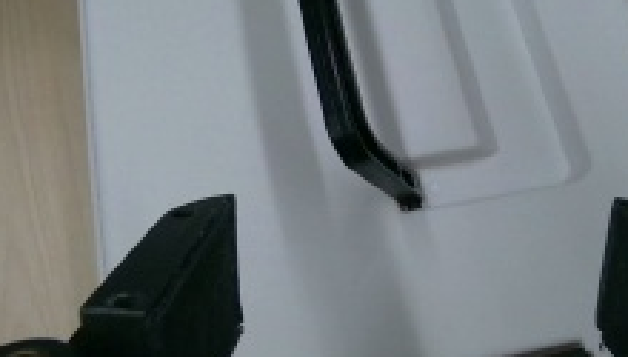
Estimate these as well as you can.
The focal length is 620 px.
how far is the lid at <186, 64> from the raised handle at <335, 35> in real life
0.06 m
I'd like the distance from the camera to the raised handle at <335, 35>.
0.15 m
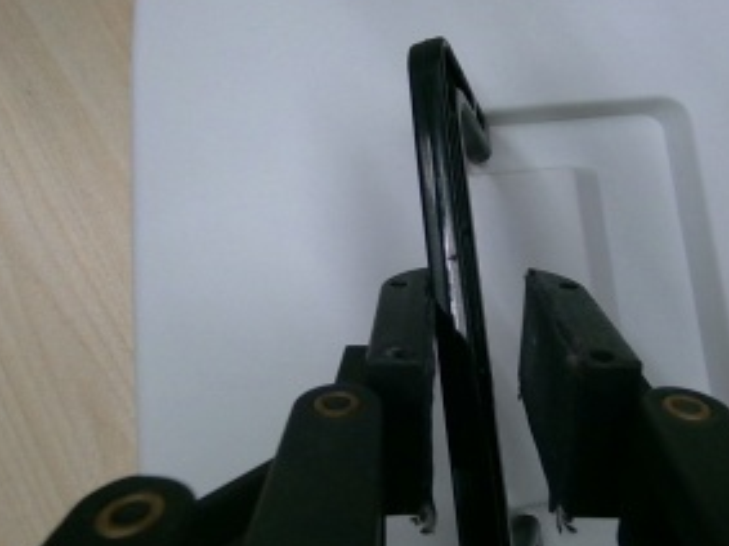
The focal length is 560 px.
how far is the surface at <333, 325> from the upright black handle at <452, 284> in real life
0.05 m
I'd like the distance from the camera to the upright black handle at <452, 284>.
0.09 m
